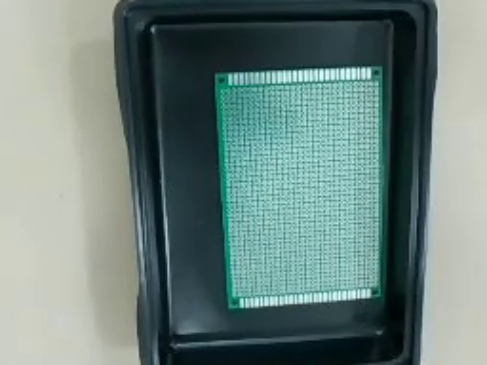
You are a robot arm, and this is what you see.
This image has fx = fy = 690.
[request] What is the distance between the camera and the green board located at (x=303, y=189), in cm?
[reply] Around 33.0 cm.
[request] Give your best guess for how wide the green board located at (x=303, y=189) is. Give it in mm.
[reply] I'd say 80 mm.
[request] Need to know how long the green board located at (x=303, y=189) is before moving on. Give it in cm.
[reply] 11.8 cm.
